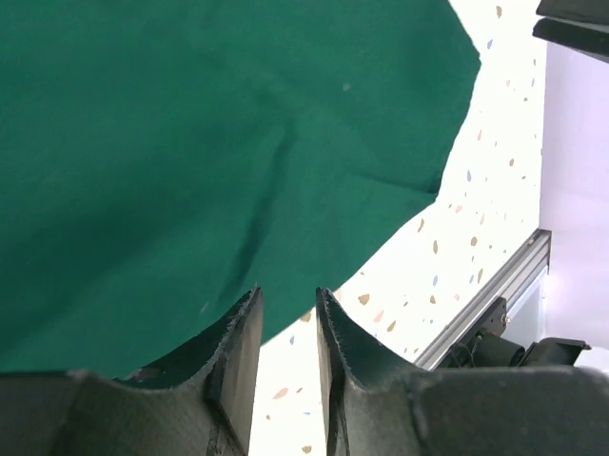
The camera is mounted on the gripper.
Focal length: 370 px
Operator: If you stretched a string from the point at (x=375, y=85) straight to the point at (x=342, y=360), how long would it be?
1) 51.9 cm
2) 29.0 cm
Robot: 2
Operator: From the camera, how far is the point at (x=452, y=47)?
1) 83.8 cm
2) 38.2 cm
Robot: 2
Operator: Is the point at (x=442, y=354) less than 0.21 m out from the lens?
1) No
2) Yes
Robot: 1
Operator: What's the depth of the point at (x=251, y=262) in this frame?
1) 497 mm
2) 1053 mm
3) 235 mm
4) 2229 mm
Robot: 3
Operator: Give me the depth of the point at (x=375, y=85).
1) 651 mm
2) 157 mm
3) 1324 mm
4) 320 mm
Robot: 4
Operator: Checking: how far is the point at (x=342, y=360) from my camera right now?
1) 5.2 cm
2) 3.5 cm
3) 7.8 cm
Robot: 3
